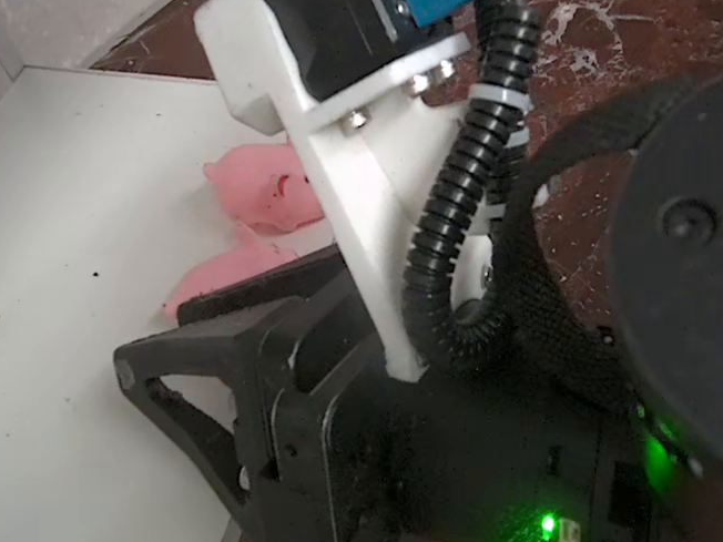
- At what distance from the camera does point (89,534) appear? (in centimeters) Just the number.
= 24.4
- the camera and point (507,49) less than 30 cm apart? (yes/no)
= yes
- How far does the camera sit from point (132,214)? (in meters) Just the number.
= 0.319
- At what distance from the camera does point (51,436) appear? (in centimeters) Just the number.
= 26.7
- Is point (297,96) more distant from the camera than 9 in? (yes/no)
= no
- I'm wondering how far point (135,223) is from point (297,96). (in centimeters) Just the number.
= 17.9
